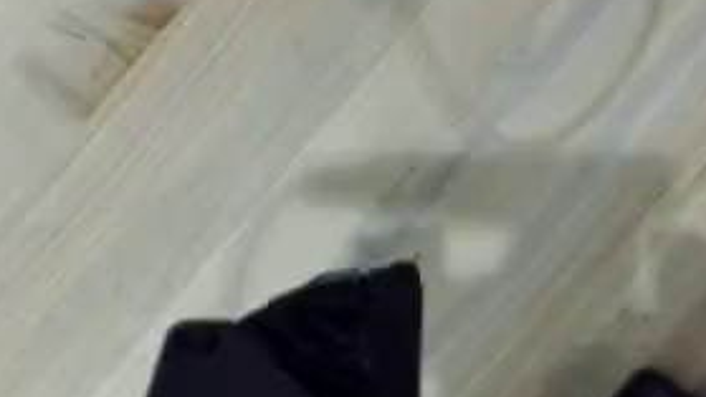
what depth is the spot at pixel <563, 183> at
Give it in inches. That's 17.7 inches.
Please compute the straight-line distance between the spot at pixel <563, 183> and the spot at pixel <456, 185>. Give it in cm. Roughly 5.3 centimeters in a straight line.
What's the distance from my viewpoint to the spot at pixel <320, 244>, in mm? 459 millimeters from the camera.
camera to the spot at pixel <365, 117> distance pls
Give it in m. 0.458 meters.
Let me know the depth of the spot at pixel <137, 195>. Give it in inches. Close to 18.4 inches.
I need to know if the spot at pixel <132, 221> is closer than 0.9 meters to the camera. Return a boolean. true
